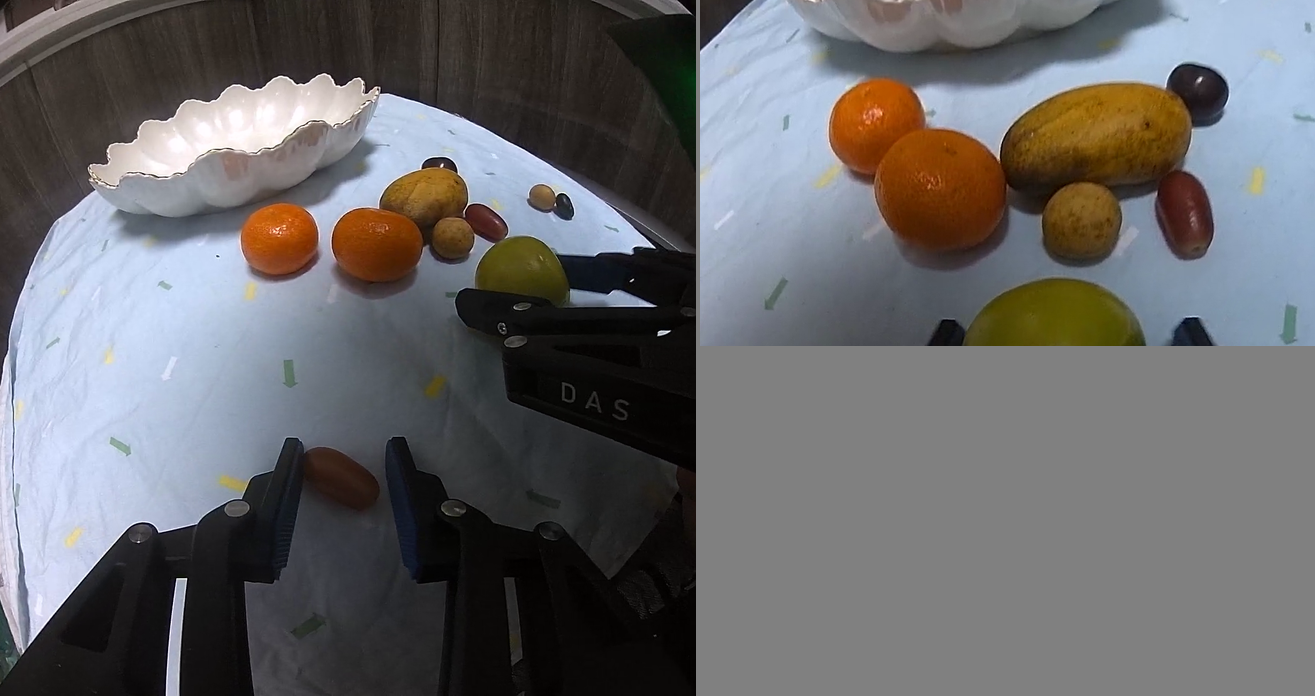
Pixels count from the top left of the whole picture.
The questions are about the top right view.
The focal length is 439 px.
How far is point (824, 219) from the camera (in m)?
0.167
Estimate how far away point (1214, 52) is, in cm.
23.3
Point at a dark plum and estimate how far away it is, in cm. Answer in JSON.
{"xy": [1197, 91], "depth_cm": 18.3}
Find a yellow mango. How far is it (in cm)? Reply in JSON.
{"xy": [1097, 135], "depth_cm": 14.9}
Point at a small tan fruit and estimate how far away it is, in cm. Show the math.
Location: (1083, 219)
Endpoints: (1083, 181), (1083, 263)
Size in pixels = 263 - 181 = 82 px
Actual size ≈ 2.7 cm
Depth = focal length × actual size / size in pixels = 439 × 2.7 / 82 = 14.5 cm
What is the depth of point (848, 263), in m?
0.154
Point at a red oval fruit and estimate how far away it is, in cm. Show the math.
Location: (1186, 213)
Endpoints: (1174, 170), (1195, 258)
Size in pixels = √((1195 - 1174)² + (258 - 170)²) = 90 px
Actual size ≈ 3.3 cm
Depth = focal length × actual size / size in pixels = 439 × 3.3 / 90 = 16.1 cm
